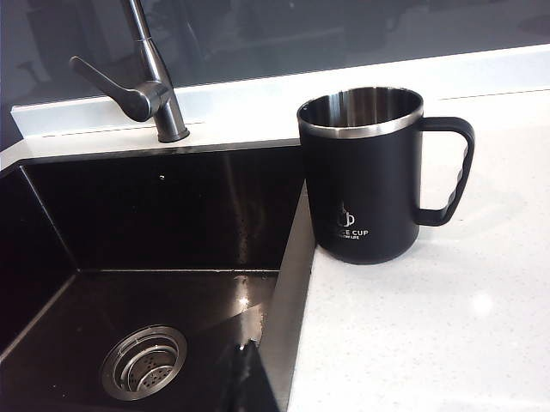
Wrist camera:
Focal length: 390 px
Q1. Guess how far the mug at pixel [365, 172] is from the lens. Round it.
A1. The estimated depth of the mug at pixel [365, 172] from the camera is 25 cm.

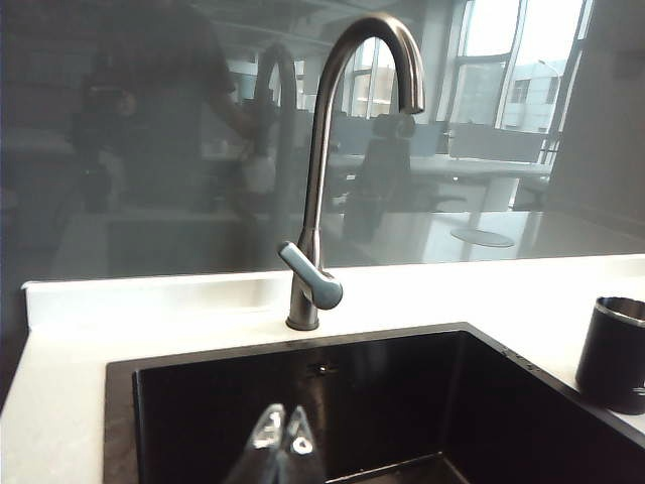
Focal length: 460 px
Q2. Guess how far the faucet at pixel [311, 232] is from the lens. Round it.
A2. The estimated depth of the faucet at pixel [311, 232] from the camera is 60 cm.

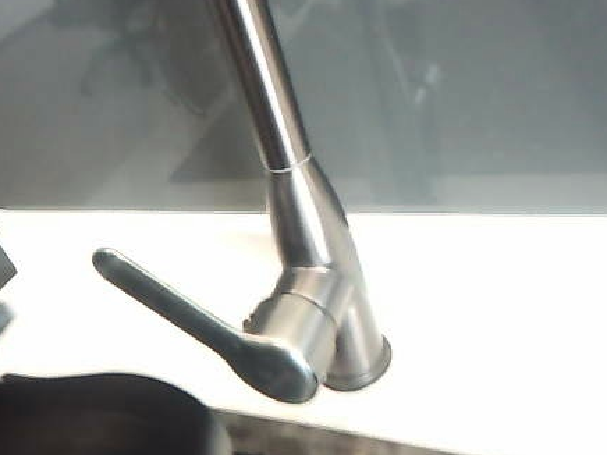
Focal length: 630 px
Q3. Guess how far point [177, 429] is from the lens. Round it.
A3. The estimated depth of point [177, 429] from the camera is 8 cm.

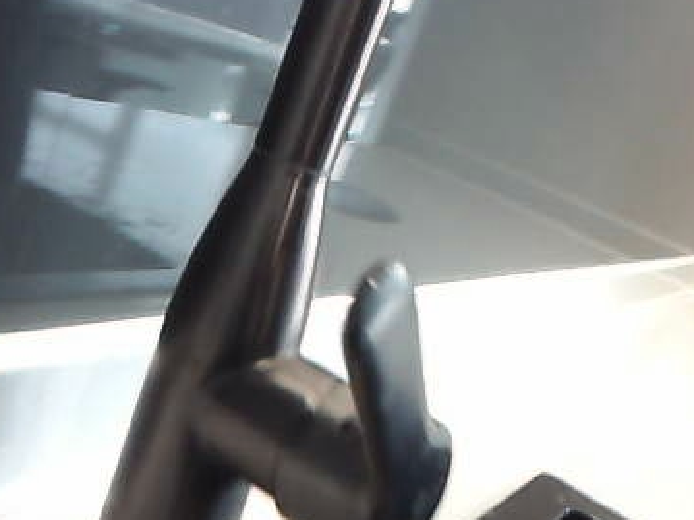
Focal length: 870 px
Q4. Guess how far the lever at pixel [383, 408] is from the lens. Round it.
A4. The estimated depth of the lever at pixel [383, 408] from the camera is 18 cm.

